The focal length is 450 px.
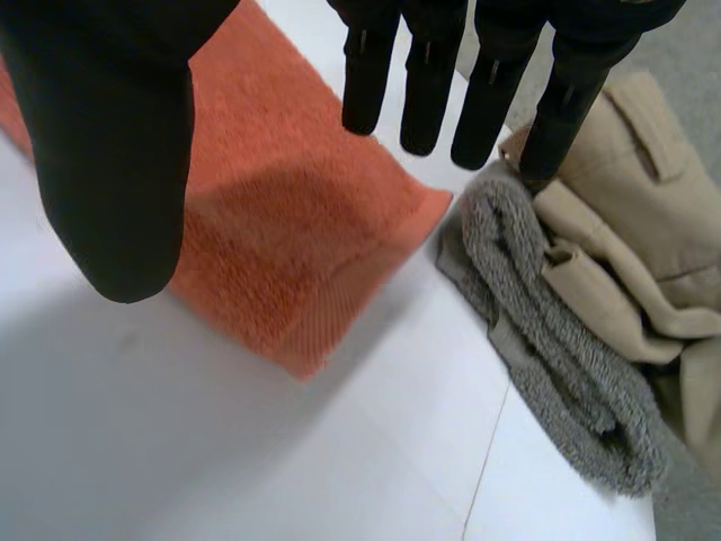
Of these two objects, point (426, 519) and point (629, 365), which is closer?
point (426, 519)

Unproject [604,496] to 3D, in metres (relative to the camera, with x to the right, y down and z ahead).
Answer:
(0.138, 0.128, 0.244)

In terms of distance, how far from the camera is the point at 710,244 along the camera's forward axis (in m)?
0.194

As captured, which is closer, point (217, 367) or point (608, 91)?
point (217, 367)

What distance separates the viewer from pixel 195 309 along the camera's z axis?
15.4 cm

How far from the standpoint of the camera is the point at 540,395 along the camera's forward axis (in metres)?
0.242

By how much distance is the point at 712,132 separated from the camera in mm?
515

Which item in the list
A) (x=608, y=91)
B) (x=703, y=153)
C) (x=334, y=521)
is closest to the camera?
(x=334, y=521)

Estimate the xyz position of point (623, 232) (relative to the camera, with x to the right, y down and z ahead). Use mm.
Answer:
(128, -16, 211)

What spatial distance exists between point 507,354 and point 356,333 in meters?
0.103

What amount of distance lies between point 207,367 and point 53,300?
0.160 ft

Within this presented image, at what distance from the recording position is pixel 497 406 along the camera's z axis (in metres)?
0.229

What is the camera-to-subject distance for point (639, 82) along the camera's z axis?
0.207 metres

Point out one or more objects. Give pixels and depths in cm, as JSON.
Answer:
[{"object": "folded grey towel", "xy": [553, 337], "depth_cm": 23.2}, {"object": "beige garment", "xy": [631, 227], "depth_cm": 20.8}]

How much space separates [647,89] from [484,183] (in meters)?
0.084

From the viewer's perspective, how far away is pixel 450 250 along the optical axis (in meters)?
0.261

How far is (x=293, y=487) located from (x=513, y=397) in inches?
5.79

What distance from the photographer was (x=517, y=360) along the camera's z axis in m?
0.248
